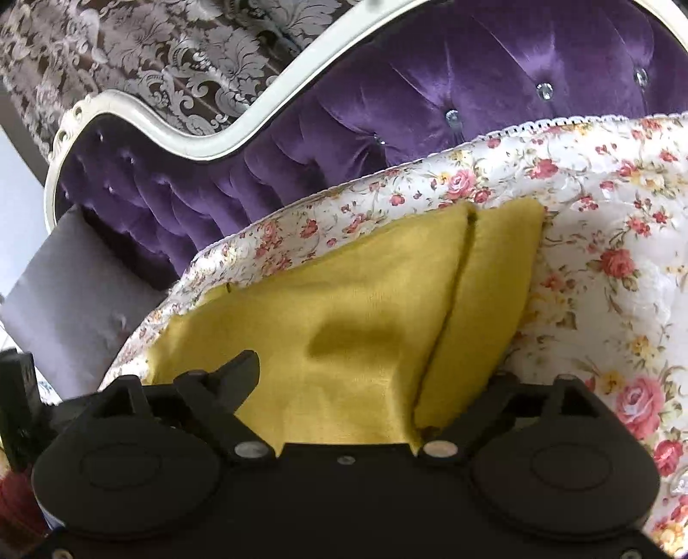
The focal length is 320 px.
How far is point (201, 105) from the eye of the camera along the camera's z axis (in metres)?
0.450

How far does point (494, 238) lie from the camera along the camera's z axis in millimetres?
150

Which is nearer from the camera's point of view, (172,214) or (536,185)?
(536,185)

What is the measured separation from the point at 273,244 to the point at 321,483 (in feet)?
1.190

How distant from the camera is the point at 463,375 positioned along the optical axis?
11.1 cm

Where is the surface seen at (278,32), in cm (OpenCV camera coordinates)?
(-10.0, -36.2, 35.1)

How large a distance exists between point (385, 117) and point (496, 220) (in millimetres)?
195

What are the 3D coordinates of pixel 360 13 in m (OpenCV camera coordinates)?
(0.014, -0.279, 0.246)

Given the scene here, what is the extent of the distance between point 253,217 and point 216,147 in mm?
147

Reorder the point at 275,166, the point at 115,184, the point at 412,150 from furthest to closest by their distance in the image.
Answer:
1. the point at 115,184
2. the point at 275,166
3. the point at 412,150

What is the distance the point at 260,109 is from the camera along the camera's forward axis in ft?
1.301

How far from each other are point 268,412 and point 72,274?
655 mm

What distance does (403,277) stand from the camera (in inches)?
6.36

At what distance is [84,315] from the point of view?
50.8 centimetres

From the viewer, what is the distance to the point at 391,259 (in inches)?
7.05

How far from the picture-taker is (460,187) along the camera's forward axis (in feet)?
0.789

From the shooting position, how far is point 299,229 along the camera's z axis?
1.218 feet

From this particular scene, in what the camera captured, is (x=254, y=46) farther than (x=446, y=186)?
Yes

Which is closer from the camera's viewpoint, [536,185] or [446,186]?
[536,185]

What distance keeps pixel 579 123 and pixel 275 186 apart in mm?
393

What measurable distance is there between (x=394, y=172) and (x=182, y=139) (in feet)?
1.502

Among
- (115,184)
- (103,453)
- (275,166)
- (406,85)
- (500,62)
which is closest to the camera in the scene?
(103,453)

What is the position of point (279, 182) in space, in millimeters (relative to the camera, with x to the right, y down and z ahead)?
(-97, -144, 438)
